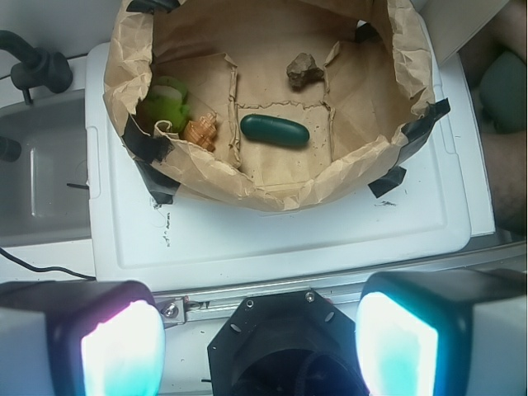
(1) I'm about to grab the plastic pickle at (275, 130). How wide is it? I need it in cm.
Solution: 2.8 cm
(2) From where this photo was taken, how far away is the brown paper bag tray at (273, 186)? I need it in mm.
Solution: The depth is 298 mm.
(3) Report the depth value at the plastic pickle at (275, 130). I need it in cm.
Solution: Estimated at 28.5 cm.
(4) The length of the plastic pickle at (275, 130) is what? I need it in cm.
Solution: Around 7.4 cm, longest side.
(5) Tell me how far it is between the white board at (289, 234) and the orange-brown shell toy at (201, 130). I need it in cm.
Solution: Estimated: 14.3 cm.
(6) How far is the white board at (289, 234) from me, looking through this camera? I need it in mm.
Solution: It's 294 mm away.
